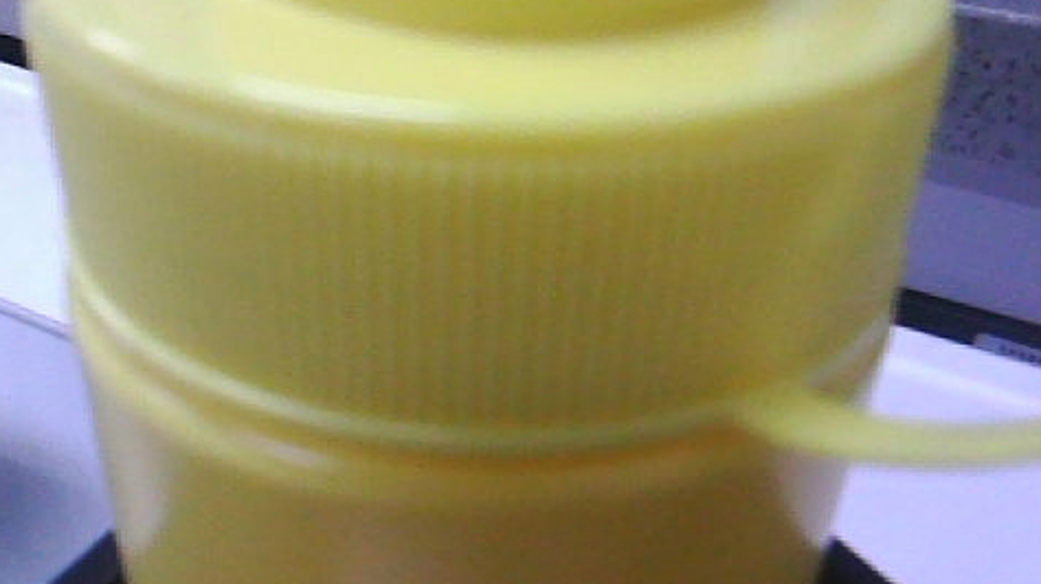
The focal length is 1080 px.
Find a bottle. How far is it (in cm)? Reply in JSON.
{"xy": [495, 119], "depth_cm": 5.2}
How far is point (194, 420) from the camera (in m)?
0.063
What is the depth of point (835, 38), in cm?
6.7
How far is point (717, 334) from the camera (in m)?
0.061
